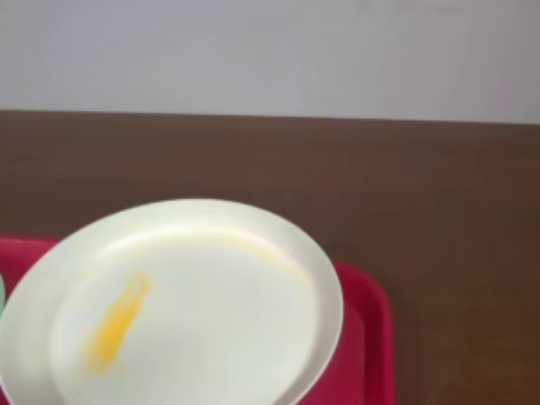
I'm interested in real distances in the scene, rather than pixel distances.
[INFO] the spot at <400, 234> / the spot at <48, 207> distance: 28 centimetres
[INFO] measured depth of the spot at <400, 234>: 44 centimetres
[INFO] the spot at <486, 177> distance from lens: 51 centimetres
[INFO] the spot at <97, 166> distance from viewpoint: 54 centimetres
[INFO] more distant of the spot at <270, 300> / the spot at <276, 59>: the spot at <276, 59>
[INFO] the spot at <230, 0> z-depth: 58 centimetres
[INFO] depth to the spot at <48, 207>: 48 centimetres
